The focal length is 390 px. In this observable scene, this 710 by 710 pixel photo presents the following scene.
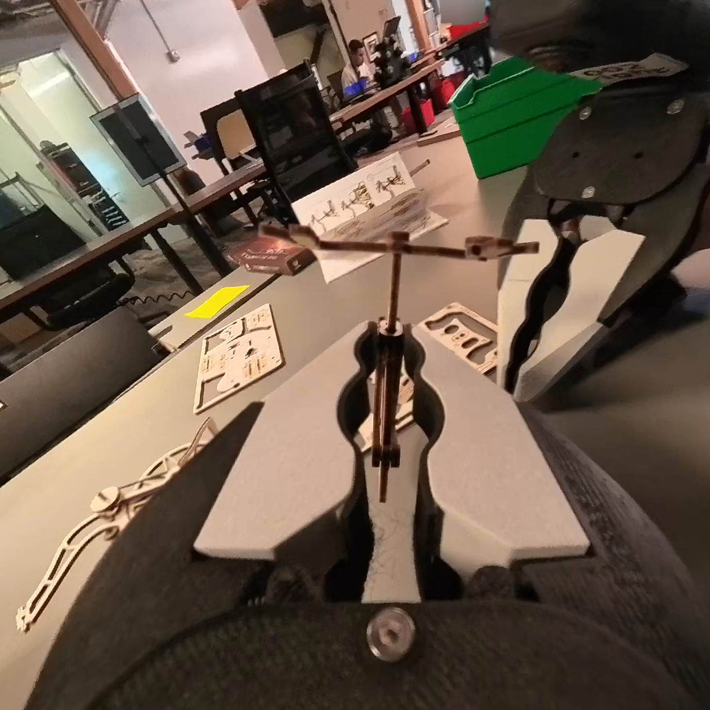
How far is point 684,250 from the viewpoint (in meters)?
0.151

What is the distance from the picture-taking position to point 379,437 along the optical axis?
0.453ft

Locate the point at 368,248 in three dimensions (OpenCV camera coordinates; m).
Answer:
(0.005, -0.034, 0.128)

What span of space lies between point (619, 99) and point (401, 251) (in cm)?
14.5

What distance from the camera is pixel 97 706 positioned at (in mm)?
48

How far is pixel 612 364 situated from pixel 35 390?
63.6 centimetres

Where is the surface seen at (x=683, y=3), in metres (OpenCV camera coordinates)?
(0.116, -0.124, 0.130)

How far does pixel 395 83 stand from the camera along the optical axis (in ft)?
10.540

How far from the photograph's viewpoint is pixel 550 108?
0.450 m

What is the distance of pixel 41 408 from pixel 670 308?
665 millimetres

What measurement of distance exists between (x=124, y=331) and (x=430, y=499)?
612 mm

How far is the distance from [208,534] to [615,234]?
0.195 meters

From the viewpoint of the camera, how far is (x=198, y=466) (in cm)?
8.1

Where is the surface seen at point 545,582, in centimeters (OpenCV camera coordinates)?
(2.9, 3.5, 5.6)

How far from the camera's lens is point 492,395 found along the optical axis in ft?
0.311

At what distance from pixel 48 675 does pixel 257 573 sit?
2.6 cm

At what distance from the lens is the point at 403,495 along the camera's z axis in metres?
0.200

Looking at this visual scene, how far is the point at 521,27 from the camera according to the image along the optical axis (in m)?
0.127
